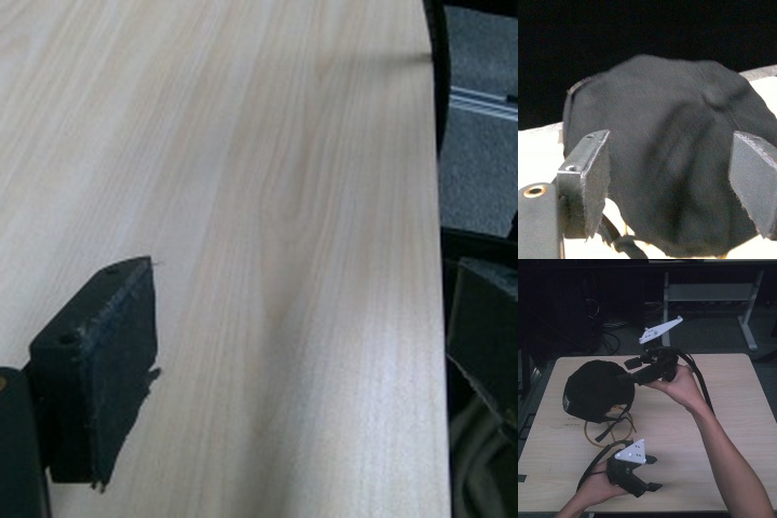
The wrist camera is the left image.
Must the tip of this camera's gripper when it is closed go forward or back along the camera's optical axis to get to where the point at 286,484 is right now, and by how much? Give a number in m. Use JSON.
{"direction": "forward", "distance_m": 0.043}

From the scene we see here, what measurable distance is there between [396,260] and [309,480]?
0.100 metres

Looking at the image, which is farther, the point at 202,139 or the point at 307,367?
the point at 202,139

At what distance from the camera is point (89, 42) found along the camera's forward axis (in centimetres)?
27.1

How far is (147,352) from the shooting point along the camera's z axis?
0.347 ft

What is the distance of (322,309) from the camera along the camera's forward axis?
19.2 cm

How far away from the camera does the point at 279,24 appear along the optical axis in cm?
29.7

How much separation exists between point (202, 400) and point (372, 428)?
0.204ft

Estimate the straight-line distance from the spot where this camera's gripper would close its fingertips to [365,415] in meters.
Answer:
0.081

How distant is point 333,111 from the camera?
0.258 m

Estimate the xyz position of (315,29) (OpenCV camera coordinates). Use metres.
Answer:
(0.037, -0.147, 0.298)

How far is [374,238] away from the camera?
0.214 metres

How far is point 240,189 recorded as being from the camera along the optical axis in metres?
0.223

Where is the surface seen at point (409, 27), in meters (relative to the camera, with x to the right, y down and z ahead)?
(0.100, -0.154, 0.308)

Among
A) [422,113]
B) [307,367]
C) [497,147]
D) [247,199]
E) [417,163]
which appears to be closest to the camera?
[307,367]

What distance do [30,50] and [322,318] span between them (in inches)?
8.69

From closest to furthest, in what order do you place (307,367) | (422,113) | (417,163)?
(307,367) → (417,163) → (422,113)

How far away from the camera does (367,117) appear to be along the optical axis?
25.7cm

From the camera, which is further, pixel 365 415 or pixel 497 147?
pixel 497 147

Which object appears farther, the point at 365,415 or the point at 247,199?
the point at 247,199

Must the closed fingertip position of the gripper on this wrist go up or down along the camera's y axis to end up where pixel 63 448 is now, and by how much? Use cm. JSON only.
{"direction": "down", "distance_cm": 2.2}

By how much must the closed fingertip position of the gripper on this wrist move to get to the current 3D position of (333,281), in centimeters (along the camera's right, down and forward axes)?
(2.1, 0.2, 8.6)

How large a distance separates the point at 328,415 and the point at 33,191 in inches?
6.28

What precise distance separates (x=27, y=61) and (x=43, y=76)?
0.016 meters

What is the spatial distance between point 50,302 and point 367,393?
0.417 feet

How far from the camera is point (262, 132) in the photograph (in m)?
0.244

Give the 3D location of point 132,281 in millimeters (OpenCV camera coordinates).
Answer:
(-25, 4, 93)
